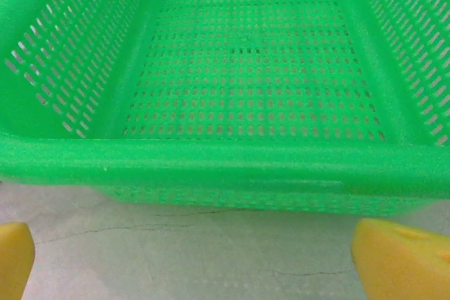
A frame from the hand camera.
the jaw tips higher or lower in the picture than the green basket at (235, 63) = lower
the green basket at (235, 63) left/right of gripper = right
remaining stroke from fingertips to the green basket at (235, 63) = 18.0 cm
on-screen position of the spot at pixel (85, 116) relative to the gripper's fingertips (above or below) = above
